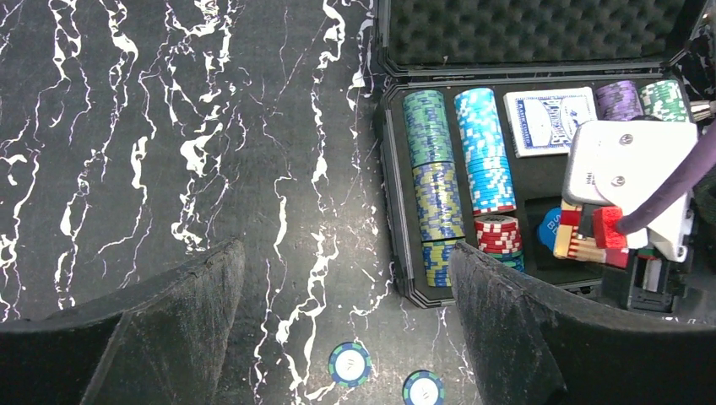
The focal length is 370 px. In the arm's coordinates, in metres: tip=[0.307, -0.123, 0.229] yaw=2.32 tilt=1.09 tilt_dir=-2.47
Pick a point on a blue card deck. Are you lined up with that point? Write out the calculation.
Blue card deck: at (551, 120)
Where the gripper would land if lowered vertically: (318, 269)
Error right in the image: about 0.218 m
Error up in the image: about 0.140 m
Image right, in the arm's axes = (cos(yaw), sin(yaw)) = (cos(2.32), sin(2.32)) = (-0.681, 0.732)
Image up, in the arm's axes = (-sin(yaw), cos(yaw)) = (-0.732, -0.681)
Move = error right * image right + error up * image up = 0.218 * (-0.681, 0.732) + 0.140 * (-0.732, -0.681) = (-0.251, 0.064) m
Target = tip + move = (0.307, -0.123) + (-0.251, 0.064) = (0.056, -0.059) m
Length of the move = sqrt((-0.251)^2 + 0.064^2) = 0.259 m
Lined up (within 0.02 m)? 0.259 >= 0.02, so no
